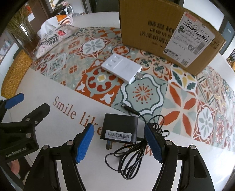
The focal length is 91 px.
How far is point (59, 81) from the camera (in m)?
0.20
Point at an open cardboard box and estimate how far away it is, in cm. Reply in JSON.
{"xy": [158, 29], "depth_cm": 13.1}
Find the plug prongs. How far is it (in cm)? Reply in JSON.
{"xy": [109, 146], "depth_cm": 12.8}
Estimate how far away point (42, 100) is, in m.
0.19
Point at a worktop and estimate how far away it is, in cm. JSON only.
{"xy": [62, 129], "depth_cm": 16.0}
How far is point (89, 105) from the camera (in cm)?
17.3
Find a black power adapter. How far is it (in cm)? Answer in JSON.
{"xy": [120, 127], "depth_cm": 12.6}
